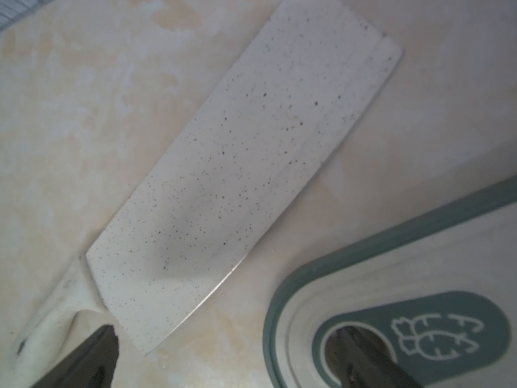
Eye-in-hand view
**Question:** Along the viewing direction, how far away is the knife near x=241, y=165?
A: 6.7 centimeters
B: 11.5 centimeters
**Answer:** B

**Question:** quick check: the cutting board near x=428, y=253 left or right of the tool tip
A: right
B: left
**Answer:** A

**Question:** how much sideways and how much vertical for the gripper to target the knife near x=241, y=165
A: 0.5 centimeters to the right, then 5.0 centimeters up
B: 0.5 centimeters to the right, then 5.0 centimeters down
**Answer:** A

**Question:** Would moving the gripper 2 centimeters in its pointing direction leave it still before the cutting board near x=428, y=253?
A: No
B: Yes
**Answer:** A

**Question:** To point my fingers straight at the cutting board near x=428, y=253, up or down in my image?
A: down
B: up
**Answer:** B

